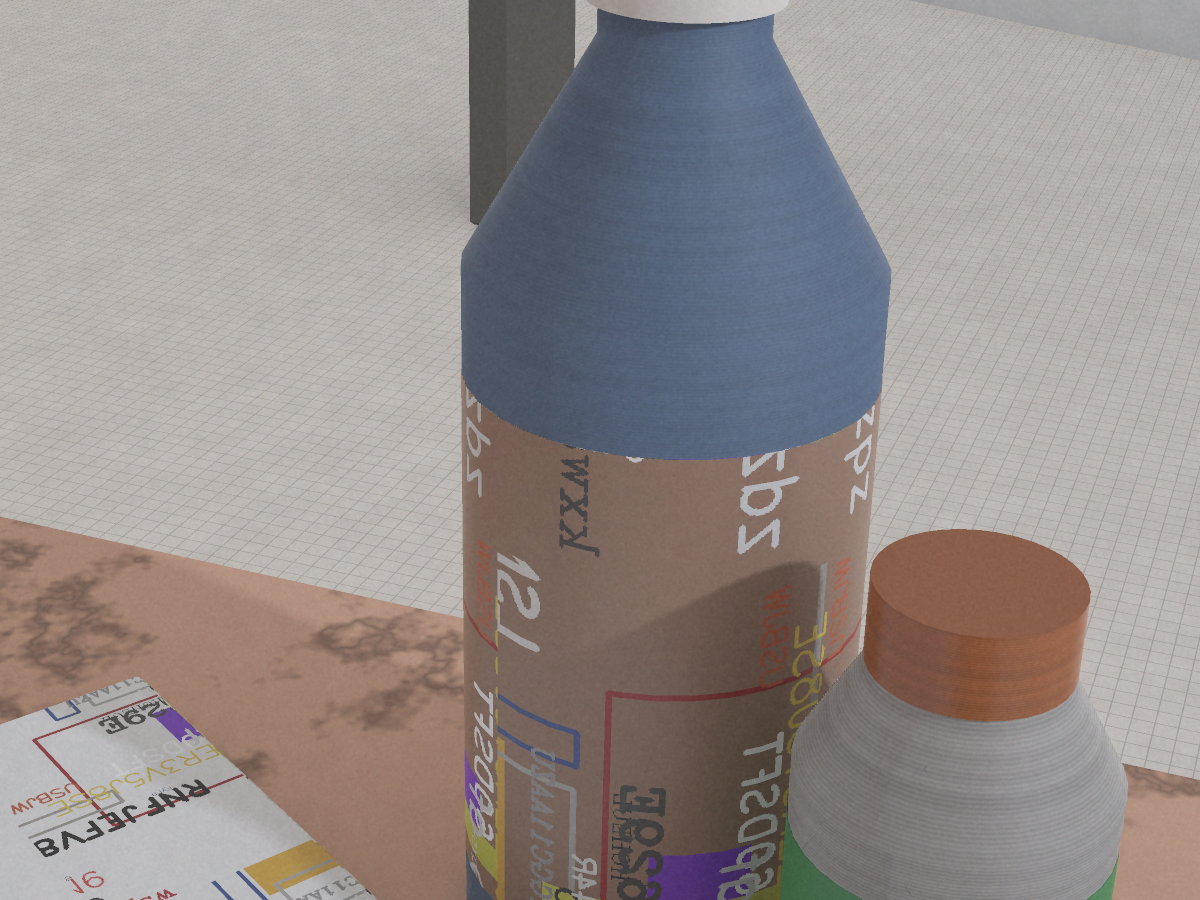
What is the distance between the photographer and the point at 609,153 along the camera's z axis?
29.6 centimetres

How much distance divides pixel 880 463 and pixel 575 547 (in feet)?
6.233

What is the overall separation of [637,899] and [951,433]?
195.9cm

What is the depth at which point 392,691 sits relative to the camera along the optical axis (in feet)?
1.436

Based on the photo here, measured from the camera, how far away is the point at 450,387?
91.93 inches

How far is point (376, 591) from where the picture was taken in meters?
1.925

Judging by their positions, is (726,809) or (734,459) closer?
(734,459)

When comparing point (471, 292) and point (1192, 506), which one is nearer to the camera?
point (471, 292)

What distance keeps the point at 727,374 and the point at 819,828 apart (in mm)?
65

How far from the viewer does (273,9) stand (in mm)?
3809

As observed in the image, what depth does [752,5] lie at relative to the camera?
292mm

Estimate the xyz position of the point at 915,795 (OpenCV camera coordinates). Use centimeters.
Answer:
(4.3, 4.7, 27.9)

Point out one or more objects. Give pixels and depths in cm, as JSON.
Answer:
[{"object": "bottle", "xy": [959, 738], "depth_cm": 27.8}]

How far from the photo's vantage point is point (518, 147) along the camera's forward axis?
9.126 feet

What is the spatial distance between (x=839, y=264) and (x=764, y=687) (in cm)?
6.7

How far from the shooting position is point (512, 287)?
0.992 feet

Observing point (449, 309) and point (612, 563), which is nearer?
point (612, 563)

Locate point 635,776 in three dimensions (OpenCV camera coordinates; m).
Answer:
(0.006, 0.051, 0.325)
